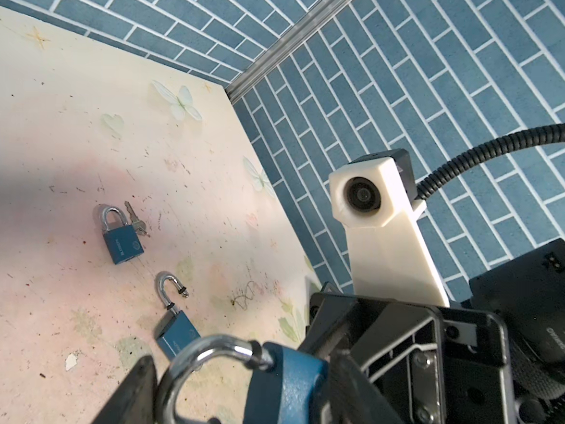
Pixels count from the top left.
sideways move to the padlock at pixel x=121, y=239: 13.1 cm to the left
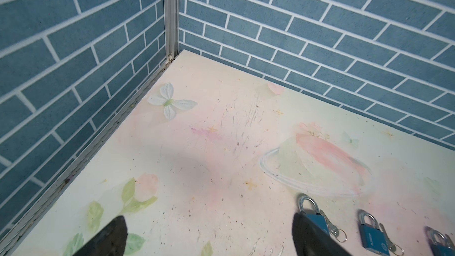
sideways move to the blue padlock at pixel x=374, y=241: 29.4 cm to the right
